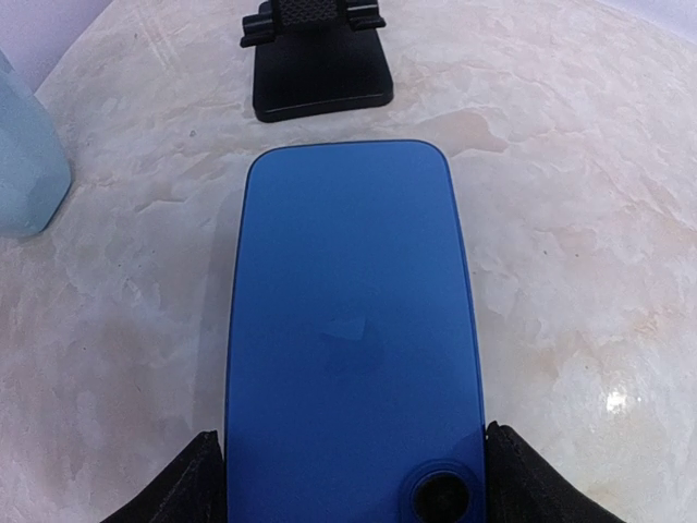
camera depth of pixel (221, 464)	9.1 centimeters
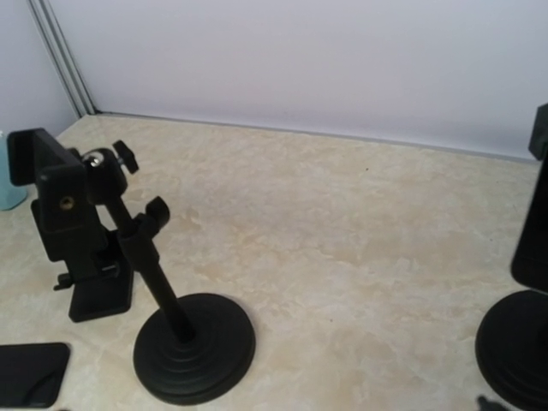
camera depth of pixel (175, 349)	36.3 centimeters
